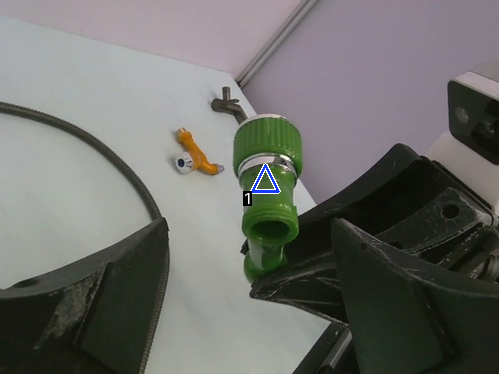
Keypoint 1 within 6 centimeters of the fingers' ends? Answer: yep
